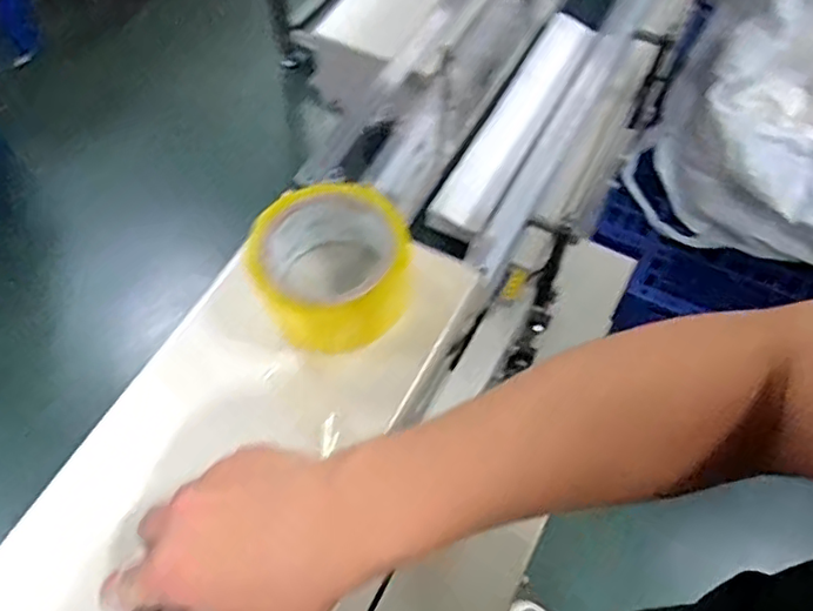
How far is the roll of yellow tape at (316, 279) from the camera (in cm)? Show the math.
Edge pixels: (327, 182), (327, 354)
Physical span ~ 11.3 cm
Apparent span = 354 - 182 = 172 px
Focal length ~ 690 px
Distance from the camera = focal length * physical span / apparent span = 690 * 11.3 / 172 = 45.3 cm
